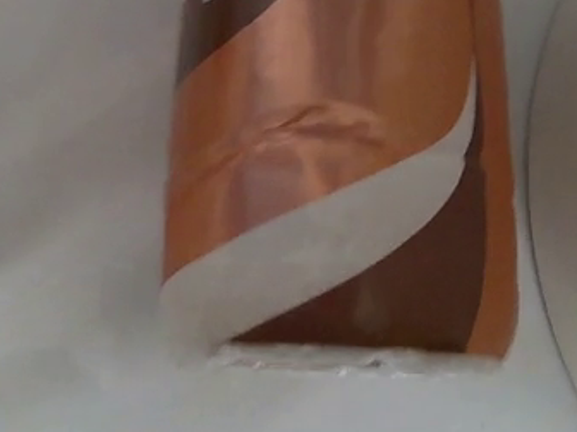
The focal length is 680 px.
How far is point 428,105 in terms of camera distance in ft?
0.303

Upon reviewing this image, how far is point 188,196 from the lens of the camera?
102mm

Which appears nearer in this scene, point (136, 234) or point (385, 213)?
point (385, 213)

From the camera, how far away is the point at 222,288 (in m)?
0.093

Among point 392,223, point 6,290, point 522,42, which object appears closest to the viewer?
point 392,223

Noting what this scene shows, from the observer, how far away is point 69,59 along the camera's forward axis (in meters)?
0.145

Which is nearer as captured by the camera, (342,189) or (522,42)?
(342,189)

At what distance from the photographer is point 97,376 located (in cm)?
13.8

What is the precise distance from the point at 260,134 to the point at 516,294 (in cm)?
4.5

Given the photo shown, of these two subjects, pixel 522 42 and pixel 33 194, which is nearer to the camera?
pixel 33 194

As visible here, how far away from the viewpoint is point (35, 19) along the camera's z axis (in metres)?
0.144

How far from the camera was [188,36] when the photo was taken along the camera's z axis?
0.366ft

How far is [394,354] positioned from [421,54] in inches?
1.62

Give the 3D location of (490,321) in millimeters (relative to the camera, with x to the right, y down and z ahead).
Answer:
(28, 15, 94)

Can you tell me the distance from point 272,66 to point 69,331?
2.92 inches

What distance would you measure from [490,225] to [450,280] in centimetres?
1.1

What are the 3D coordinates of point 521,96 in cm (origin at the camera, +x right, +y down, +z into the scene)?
(5.5, -2.9, 16.3)

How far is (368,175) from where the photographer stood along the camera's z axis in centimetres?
8.9

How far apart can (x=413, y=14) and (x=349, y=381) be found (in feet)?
0.270

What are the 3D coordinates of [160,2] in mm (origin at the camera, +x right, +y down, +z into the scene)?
(-29, -48, 150)

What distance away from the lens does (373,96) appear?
0.302 feet

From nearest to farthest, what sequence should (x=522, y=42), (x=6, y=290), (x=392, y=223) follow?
(x=392, y=223), (x=6, y=290), (x=522, y=42)
